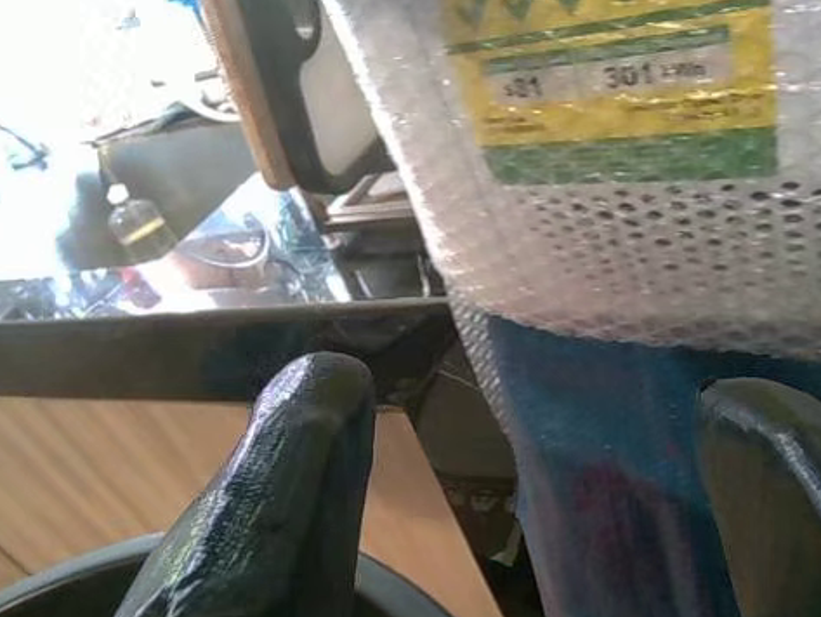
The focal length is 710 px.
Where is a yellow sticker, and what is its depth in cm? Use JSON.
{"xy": [610, 28], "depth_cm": 16.6}
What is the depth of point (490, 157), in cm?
20.9
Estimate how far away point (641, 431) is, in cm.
27.8
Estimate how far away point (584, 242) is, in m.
0.218
